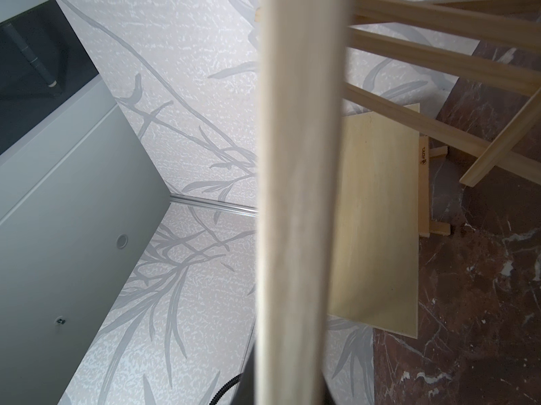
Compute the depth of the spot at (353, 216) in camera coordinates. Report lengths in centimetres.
Looks like 49.0 centimetres.
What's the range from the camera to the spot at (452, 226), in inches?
Roughly 15.7 inches.
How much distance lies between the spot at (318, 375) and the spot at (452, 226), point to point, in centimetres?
Around 46.0 centimetres.
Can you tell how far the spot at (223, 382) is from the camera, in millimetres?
I'd estimate 722 millimetres.
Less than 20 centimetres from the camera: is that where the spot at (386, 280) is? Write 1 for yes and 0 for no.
0
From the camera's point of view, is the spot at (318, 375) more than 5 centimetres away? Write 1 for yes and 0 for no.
1
